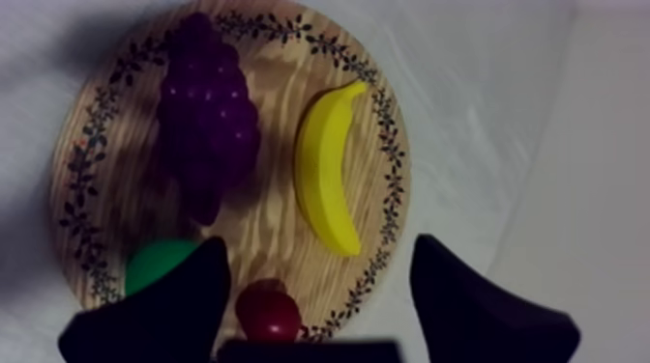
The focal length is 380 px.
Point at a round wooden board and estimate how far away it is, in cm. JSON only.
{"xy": [280, 227], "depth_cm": 29.6}
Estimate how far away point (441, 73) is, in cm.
38.6
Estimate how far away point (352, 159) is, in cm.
32.5
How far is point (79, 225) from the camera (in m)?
0.198
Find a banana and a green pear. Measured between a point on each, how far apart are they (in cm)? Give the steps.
Banana: at (330, 169), depth ≈ 27.5 cm
Green pear: at (159, 263), depth ≈ 20.2 cm
Offset across the image ≈ 11.6 cm
Depth offset = 27.5 − 20.2 = 7.3 cm
Distance = √(offset across the image² + depth offset²) = √(11.6² + 7.3²) = 13.7 cm
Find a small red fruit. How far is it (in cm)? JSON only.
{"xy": [268, 312], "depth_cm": 26.3}
